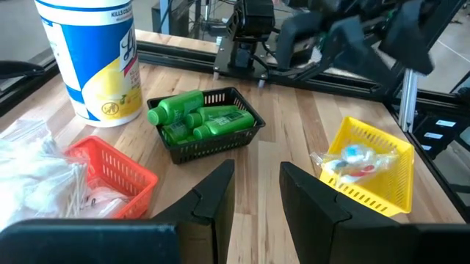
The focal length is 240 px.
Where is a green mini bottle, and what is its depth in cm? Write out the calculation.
Position in the image: (175, 106)
Edges: (172, 97), (179, 120)
Apparent span = √((179 - 172)² + (120 - 97)²) = 24 px
Actual span ≈ 3.5 cm
Distance from the camera = focal length × actual span / apparent span = 240 × 3.5 / 24 = 35.0 cm
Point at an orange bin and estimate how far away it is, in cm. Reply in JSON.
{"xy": [118, 171], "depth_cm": 29.2}
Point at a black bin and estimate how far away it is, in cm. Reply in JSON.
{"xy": [225, 96], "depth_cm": 43.0}
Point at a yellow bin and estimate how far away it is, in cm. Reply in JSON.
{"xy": [361, 133], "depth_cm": 40.6}
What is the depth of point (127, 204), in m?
0.237
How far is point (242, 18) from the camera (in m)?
0.463
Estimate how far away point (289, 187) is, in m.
0.090
